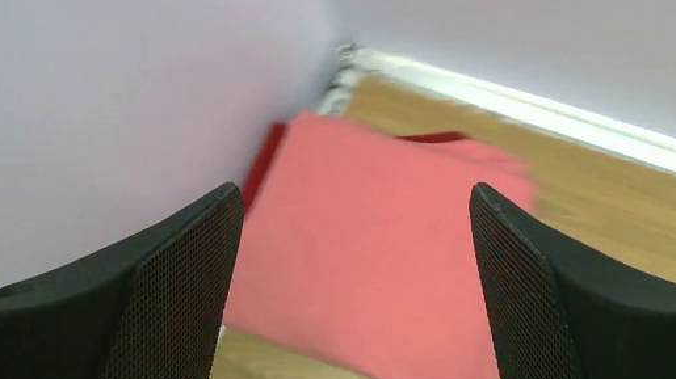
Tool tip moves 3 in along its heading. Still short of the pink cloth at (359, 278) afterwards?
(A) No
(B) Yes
(B)
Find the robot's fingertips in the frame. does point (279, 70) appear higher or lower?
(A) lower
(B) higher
(B)
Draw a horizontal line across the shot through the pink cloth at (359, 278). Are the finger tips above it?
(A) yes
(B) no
(A)
